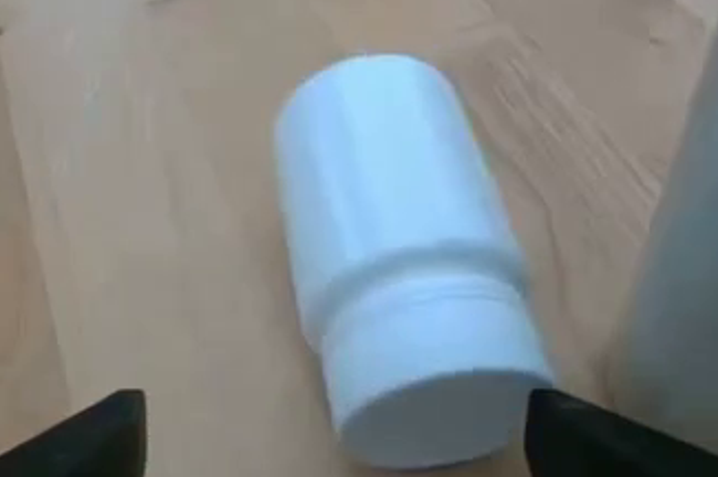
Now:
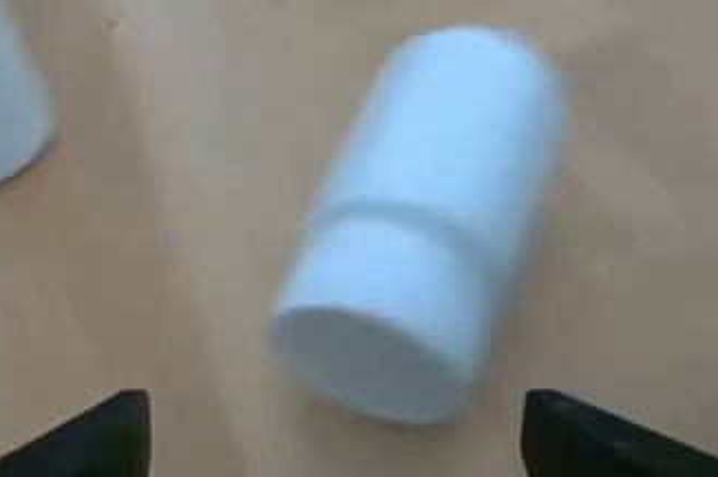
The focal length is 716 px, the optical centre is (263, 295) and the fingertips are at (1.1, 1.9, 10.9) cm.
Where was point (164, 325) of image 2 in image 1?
[27, 347]
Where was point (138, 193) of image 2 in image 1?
[10, 207]
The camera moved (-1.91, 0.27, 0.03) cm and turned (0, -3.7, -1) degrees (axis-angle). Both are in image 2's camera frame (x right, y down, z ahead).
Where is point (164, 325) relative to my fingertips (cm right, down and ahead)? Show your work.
In image 1: (27, 347)
Lens distortion: small
Without the rotation = (27, 347) rotated by (0, 3.7, 1) degrees = (76, 342)
Parallax in x = 76 - 164 = -88 px
Pixels from centre = 76 - 263 = -187 px
Depth = (focal length * move right - pixels from centre * move ahead) / parallax = (716 * (-1.91) - (-187) * 0.03) / (-88) = (-1367.56 - (-5.61)) / (-88) = -1361.95 / (-88) = 15.5 cm
Right of the camera = (x - centre x) * depth / focal length = (164 - 263) * 15.5 / 716 = -2.1 cm
Down from the camera = (y - centre y) * depth / focal length = (325 - 295) * 15.5 / 716 = 0.6 cm
Offset = (right, down, depth) - fingertips = (-2.1, 0.6, 15.5) - (1.1, 1.9, 10.9) = (-3.2, -1.3, 4.6) cm
Is that point where the fingertips would close? no
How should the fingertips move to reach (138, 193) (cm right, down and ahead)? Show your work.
In image 1: (10, 207)
Lens distortion: small
Without the rotation = (10, 207) rotated by (0, 3.7, 1) degrees = (62, 205)
Parallax in x = 62 - 138 = -76 px
Pixels from centre = 62 - 263 = -201 px
Depth = (focal length * move right - pixels from centre * move ahead) / parallax = (716 * (-1.91) - (-201) * 0.03) / (-76) = (-1367.56 - (-6.03)) / (-76) = -1361.53 / (-76) = 17.9 cm
Right of the camera = (x - centre x) * depth / focal length = (138 - 263) * 17.9 / 716 = -3.1 cm
Down from the camera = (y - centre y) * depth / focal length = (193 - 295) * 17.9 / 716 = -2.5 cm
Offset = (right, down, depth) - fingertips = (-3.1, -2.5, 17.9) - (1.1, 1.9, 10.9) = (-4.2, -4.4, 7.0) cm
Is that point where the fingertips would close? no
